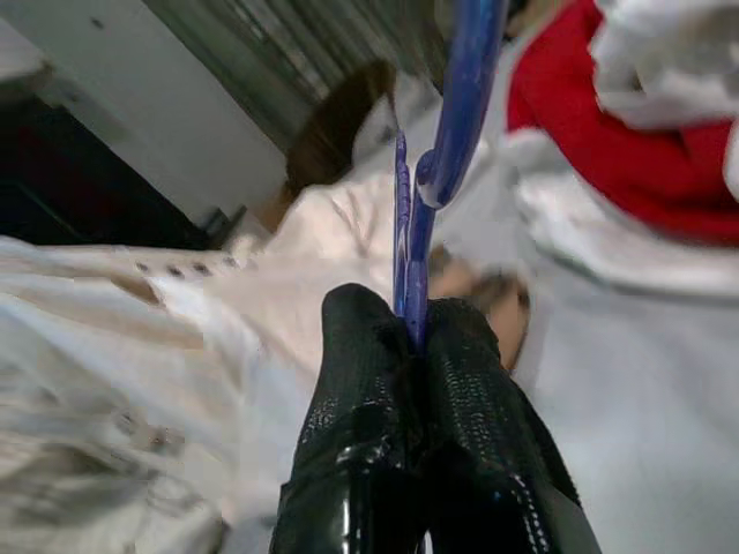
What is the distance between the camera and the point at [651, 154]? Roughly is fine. 21 cm
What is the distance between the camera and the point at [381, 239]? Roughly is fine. 44 cm
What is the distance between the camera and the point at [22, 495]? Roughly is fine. 41 cm
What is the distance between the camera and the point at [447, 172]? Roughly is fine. 7 cm
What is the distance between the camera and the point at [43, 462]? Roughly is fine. 41 cm
